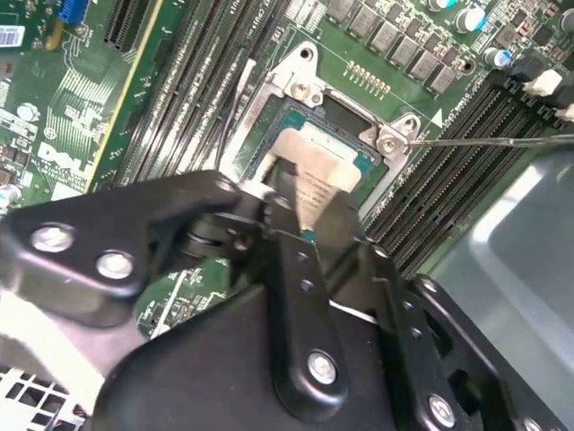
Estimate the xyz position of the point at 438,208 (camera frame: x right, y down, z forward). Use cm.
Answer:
(7.7, -0.2, 17.9)

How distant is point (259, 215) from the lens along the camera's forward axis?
0.370 feet

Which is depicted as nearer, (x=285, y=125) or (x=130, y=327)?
(x=130, y=327)

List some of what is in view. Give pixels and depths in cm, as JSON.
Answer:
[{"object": "cpu", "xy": [316, 160], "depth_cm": 16.1}]

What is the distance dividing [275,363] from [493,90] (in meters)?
0.151

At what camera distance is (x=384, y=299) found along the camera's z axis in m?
0.101

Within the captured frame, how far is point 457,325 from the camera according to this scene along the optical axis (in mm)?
106

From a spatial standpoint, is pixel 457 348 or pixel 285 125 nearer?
pixel 457 348

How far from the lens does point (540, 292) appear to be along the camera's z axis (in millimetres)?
141

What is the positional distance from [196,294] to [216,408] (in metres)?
0.153

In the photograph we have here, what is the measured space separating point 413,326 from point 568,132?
0.453 ft

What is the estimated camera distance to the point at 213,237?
0.354 feet

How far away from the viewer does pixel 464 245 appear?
0.615 ft

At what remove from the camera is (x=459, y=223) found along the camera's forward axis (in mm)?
184

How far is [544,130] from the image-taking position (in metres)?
0.162

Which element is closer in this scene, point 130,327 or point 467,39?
point 130,327

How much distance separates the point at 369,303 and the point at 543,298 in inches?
3.25

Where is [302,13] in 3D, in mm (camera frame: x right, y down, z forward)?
(7, -80, 141)
